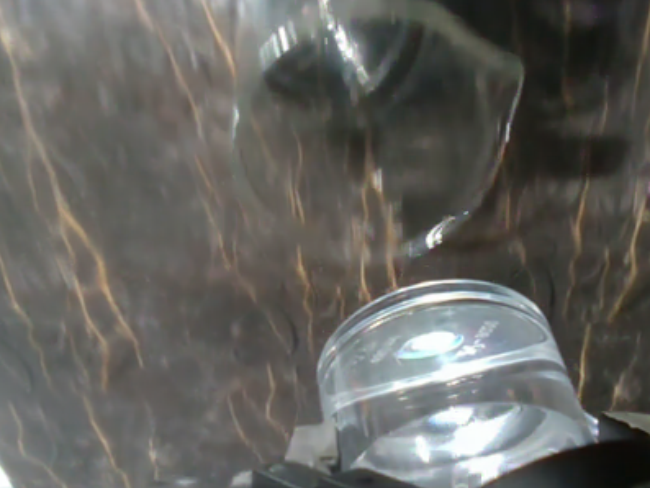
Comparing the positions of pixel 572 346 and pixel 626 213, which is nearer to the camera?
pixel 626 213

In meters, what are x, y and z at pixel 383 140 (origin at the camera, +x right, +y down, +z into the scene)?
(0.028, -0.049, 0.351)

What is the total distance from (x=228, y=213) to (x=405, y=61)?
11.2cm

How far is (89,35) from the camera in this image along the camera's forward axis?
310 mm

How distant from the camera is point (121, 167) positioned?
346 mm

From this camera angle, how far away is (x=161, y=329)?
0.403 m

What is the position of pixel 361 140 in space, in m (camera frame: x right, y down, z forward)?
(0.017, -0.049, 0.350)

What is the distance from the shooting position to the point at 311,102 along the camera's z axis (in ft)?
1.104

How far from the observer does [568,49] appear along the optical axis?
334mm

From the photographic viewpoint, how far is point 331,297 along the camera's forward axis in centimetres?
40.1

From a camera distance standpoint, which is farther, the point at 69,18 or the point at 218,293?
the point at 218,293

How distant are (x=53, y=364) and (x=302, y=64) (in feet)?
0.713

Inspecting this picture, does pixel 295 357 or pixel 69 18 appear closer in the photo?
pixel 69 18

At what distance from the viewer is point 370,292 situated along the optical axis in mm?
402

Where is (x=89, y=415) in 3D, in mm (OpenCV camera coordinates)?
(-138, 100, 434)

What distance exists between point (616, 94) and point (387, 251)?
0.133 meters

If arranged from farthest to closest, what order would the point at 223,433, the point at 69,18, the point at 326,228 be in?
the point at 223,433
the point at 326,228
the point at 69,18

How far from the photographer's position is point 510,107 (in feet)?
1.140

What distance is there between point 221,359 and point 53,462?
13.2 centimetres

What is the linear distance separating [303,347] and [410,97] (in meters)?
0.158

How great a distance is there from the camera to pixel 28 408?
426mm

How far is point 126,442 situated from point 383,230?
8.25 inches

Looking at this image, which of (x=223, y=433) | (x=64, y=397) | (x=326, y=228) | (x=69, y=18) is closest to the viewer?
(x=69, y=18)
